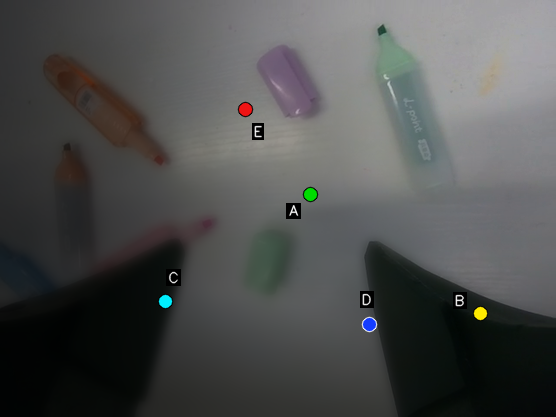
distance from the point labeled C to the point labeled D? Just about 155 mm.
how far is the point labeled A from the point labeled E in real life I get 72 mm.
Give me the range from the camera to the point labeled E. Roughly 230 mm.
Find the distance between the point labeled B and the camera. 73 mm or so.
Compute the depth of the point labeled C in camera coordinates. Looks like 133 mm.
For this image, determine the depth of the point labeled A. The point labeled A sits about 230 mm away.
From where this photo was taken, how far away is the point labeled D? That's 236 mm.
